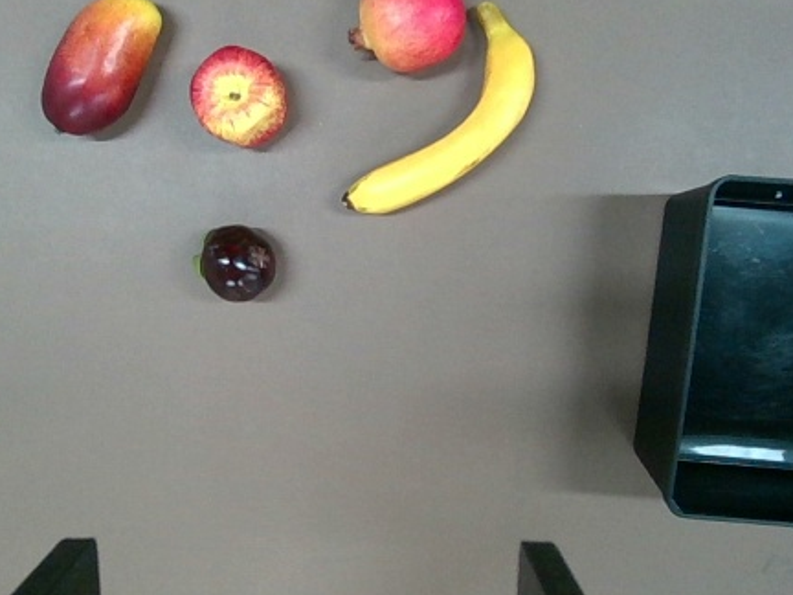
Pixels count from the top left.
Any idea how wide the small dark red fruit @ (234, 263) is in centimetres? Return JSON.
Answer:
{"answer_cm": 6.1}
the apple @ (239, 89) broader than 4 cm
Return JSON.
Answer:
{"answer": true}
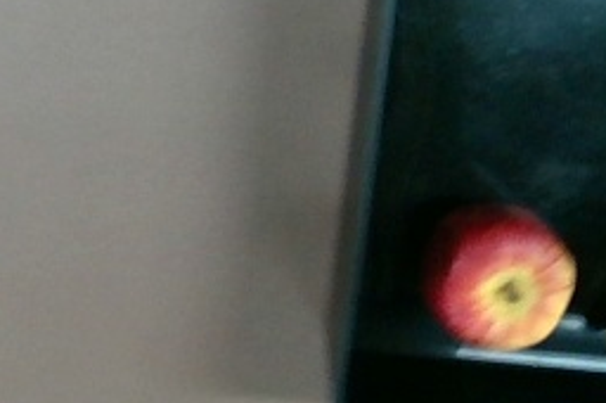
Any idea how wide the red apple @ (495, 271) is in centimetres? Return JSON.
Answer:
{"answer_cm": 6.9}
